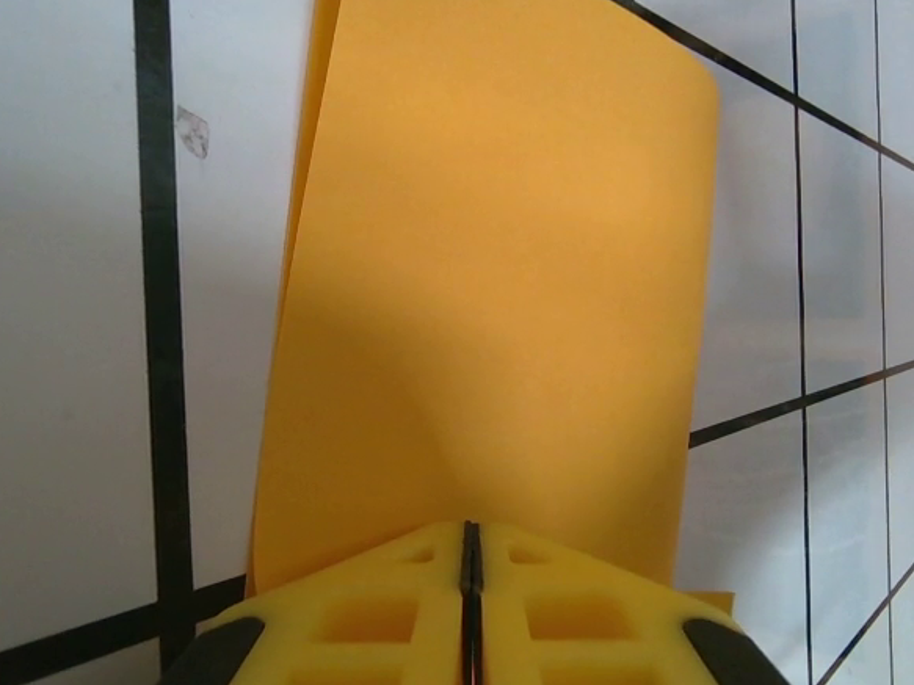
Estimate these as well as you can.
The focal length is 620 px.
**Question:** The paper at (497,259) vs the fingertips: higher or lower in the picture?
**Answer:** Higher.

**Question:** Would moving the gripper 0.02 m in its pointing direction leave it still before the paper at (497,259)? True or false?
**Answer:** True.

